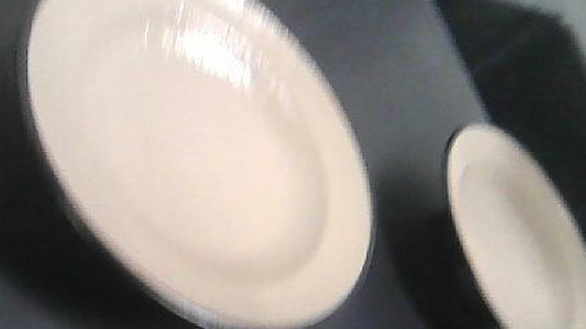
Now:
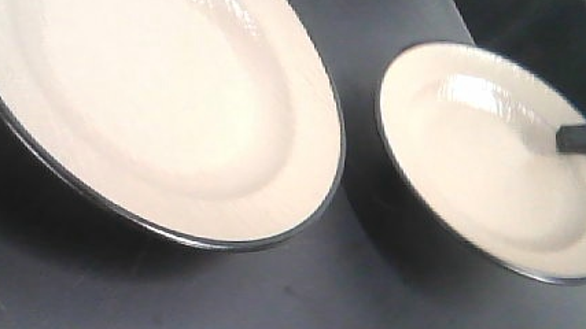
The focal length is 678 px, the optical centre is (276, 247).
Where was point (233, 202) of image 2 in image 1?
[281, 284]
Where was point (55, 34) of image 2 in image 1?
[114, 120]
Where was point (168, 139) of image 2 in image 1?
[216, 219]
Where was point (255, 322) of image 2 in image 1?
out of view
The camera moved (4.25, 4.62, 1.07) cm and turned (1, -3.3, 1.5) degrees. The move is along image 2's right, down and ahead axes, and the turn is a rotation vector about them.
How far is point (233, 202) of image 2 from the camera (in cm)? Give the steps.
Same point in image 1: (281, 284)
Lens distortion: small
With the camera's turn undone = (281, 284) rotated by (-1, 3.3, -1.5) degrees = (321, 295)
Parallax in y = 295 − 202 = 93 px
Pixels from centre = 295 − 247 = 48 px
Depth = (focal length × move down − pixels from centre × move ahead) / parallax = (678 × 4.62 − 48 × 1.07) / 93 = (3132.36 − 51.36) / 93 = 3081 / 93 = 33.1 cm
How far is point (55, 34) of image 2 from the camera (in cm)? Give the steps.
Same point in image 1: (114, 120)
Lens distortion: small
With the camera's turn undone = (114, 120) rotated by (-1, 3.3, -1.5) degrees = (152, 137)
Parallax in y = 137 − 34 = 103 px
Pixels from centre = 137 − 247 = -110 px
Depth = (focal length × move down − pixels from centre × move ahead) / parallax = (678 × 4.62 − (-110) × 1.07) / 103 = (3132.36 − (-117.7)) / 103 = 3250.06 / 103 = 31.6 cm
